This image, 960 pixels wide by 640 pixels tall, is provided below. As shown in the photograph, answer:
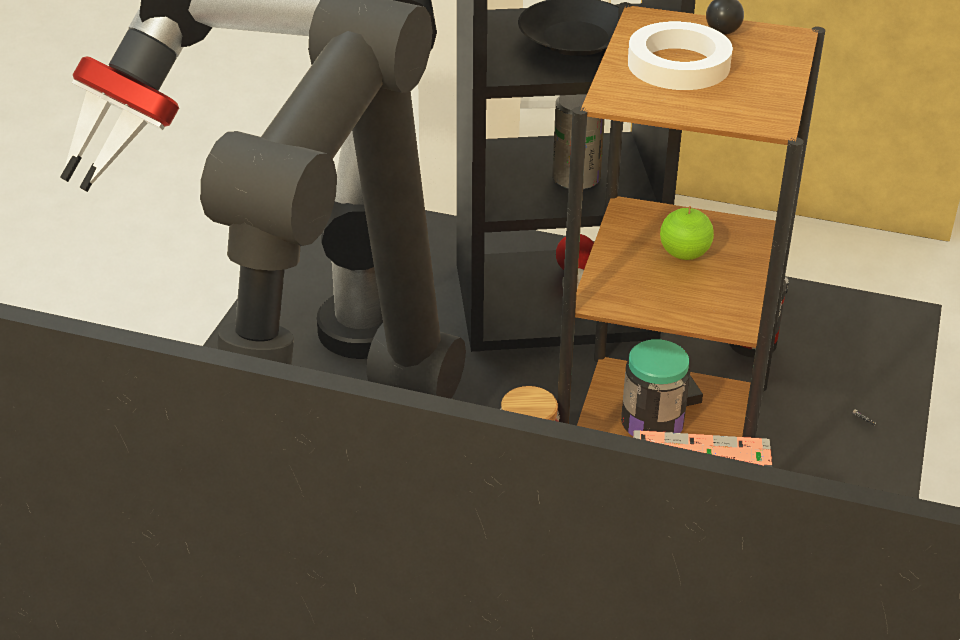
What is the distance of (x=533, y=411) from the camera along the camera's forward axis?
1802mm

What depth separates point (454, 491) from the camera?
1328 millimetres

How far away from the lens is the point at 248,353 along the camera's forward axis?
1449 mm

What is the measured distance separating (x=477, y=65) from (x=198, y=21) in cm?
38.2

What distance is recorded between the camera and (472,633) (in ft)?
4.709

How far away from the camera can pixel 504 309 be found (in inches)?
85.59

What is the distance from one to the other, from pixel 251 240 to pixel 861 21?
98.16 inches

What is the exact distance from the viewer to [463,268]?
2.166m

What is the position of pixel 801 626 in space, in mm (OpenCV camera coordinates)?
(274, 261, 1297)

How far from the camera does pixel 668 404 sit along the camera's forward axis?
75.84 inches

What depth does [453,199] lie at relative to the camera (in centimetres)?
312.5

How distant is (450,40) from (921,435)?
51.30 inches

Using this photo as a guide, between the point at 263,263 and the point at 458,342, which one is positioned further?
the point at 458,342

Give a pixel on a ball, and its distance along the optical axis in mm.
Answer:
(725, 15), 1698 mm

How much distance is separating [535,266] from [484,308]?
128 mm

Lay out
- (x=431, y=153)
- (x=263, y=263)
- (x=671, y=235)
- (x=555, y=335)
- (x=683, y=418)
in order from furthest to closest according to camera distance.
(x=431, y=153), (x=555, y=335), (x=683, y=418), (x=671, y=235), (x=263, y=263)

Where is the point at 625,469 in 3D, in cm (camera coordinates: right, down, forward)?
(12.0, 12.3, 125.1)
